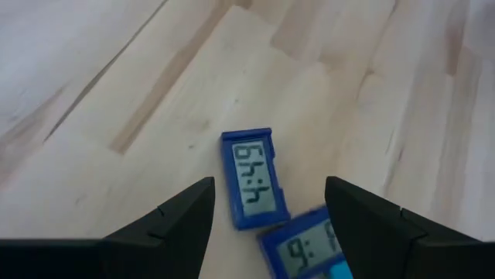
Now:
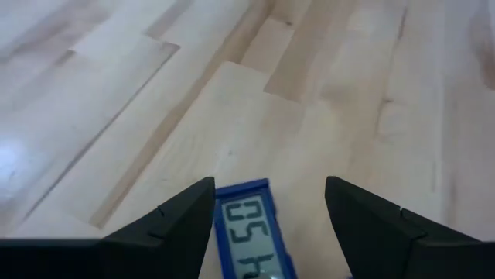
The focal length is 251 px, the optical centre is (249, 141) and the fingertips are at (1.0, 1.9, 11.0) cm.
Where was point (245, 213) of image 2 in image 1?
[250, 154]
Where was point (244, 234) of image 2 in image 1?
[248, 170]
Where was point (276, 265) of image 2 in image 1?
[271, 195]
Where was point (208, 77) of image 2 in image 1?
[217, 20]
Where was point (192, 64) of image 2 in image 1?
[201, 2]
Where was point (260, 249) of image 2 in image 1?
[259, 182]
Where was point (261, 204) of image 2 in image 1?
[263, 148]
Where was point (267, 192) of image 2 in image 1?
[269, 139]
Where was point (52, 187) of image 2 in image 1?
[66, 114]
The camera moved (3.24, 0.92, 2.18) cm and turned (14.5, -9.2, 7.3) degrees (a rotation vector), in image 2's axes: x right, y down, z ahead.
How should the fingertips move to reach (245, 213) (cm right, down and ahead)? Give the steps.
Same point in image 1: (250, 154)
Lens distortion: small
Corrected for the turn = (250, 154) rotated by (-14.5, 9.2, -7.3) degrees = (298, 218)
Disparity in x = 298 − 245 = 53 px
Pixels from centre = 298 − 249 = 49 px
Depth = (focal length × move right − pixels from centre × move ahead) ÷ disparity = (251 × 3.24 − 49 × 2.18) ÷ 53 = (813.24 − 106.82) ÷ 53 = 706.42 ÷ 53 = 13.3 cm
Right of the camera = (x − centre x) × depth ÷ focal length = (245 − 249) × 13.3 ÷ 251 = -0.2 cm
Down from the camera = (y − centre y) × depth ÷ focal length = (213 − 141) × 13.3 ÷ 251 = 3.8 cm
Offset = (right, down, depth) − fingertips = (-0.2, 3.8, 13.3) − (1.0, 1.9, 11.0) = (-1.2, 1.9, 2.3) cm
Between the fingers? no
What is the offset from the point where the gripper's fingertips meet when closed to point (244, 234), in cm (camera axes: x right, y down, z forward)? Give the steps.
Same point in image 1: (248, 170)
Lens distortion: small
Corrected for the turn = (248, 170) rotated by (-14.5, 9.2, -7.3) degrees = (298, 236)
Disparity in x = 298 − 244 = 54 px
Pixels from centre = 298 − 249 = 49 px
Depth = (focal length × move right − pixels from centre × move ahead) ÷ disparity = (251 × 3.24 − 49 × 2.18) ÷ 54 = (813.24 − 106.82) ÷ 54 = 706.42 ÷ 54 = 13.1 cm
Right of the camera = (x − centre x) × depth ÷ focal length = (244 − 249) × 13.1 ÷ 251 = -0.3 cm
Down from the camera = (y − centre y) × depth ÷ focal length = (234 − 141) × 13.1 ÷ 251 = 4.9 cm
Offset = (right, down, depth) − fingertips = (-0.3, 4.9, 13.1) − (1.0, 1.9, 11.0) = (-1.3, 3.0, 2.1) cm
Between the fingers? no
